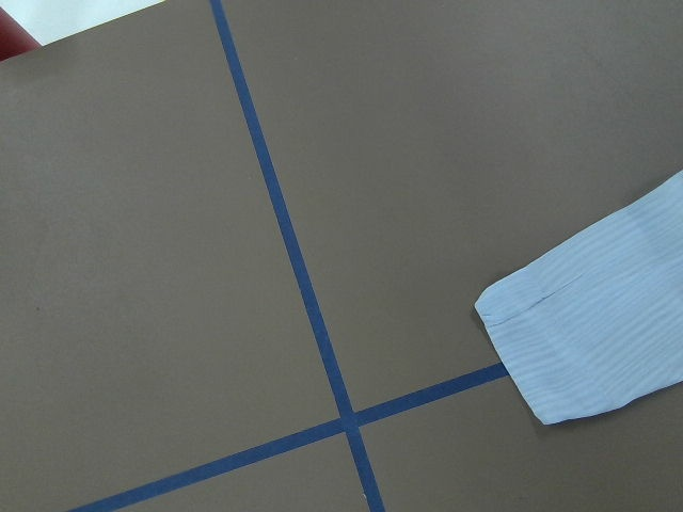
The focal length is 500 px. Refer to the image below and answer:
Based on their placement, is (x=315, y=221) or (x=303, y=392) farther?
(x=315, y=221)

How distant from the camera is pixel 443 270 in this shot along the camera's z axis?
1.211 ft

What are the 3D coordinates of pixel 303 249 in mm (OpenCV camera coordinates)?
(-30, -8, 383)

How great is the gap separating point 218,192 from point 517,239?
0.23 metres

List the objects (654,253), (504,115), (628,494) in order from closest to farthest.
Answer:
(628,494)
(654,253)
(504,115)

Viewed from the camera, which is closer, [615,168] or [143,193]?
[615,168]

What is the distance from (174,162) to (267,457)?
0.24 m

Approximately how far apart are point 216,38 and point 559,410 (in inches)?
15.83

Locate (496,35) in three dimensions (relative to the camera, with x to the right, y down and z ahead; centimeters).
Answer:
(12.7, -18.4, 40.8)

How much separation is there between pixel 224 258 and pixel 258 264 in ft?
0.09

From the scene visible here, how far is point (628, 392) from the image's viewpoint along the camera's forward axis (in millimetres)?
334

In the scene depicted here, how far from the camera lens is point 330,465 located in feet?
1.14

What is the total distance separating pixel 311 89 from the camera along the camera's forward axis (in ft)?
1.35

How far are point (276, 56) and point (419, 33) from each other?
122 millimetres

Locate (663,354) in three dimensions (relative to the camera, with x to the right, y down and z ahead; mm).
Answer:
(220, 66, 339)

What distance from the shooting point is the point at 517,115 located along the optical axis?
15.39 inches

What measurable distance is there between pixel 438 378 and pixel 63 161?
0.35m

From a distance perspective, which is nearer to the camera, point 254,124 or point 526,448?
point 526,448

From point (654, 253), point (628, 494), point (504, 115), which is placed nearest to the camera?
point (628, 494)

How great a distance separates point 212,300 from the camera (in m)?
0.38

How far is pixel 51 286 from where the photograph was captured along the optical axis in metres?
0.39

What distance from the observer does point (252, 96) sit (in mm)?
416

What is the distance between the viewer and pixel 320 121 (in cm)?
40.5
